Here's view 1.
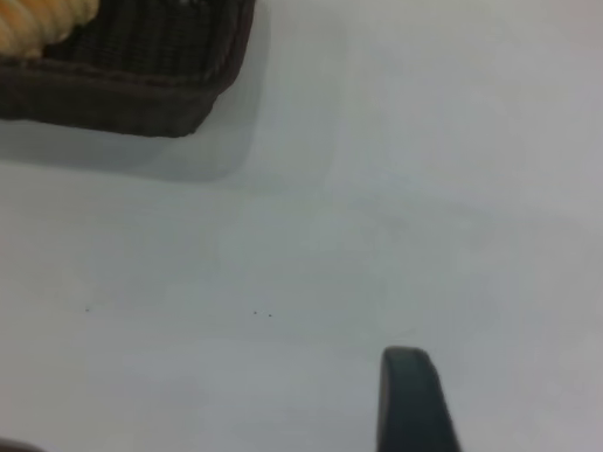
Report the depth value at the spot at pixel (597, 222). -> 20.0 in
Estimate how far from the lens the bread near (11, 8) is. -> 18.8 in
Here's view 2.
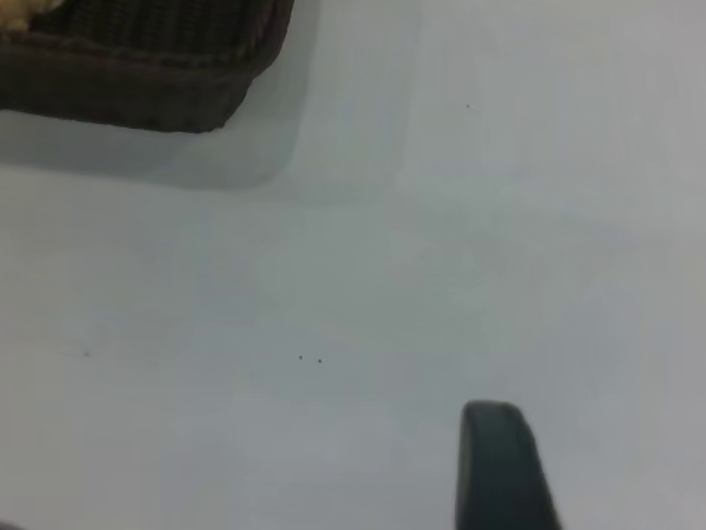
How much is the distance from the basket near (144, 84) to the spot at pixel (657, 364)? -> 11.5 in
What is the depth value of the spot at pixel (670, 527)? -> 17.0 in
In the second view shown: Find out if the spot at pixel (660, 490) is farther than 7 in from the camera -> Yep
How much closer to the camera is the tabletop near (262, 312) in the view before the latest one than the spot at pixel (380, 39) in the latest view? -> 4.0 in
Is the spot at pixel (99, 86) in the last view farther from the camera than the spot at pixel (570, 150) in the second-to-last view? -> Nope
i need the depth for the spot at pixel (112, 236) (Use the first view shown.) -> 18.8 in
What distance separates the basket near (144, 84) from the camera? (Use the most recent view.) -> 17.3 in
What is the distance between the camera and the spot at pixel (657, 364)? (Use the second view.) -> 18.5 in
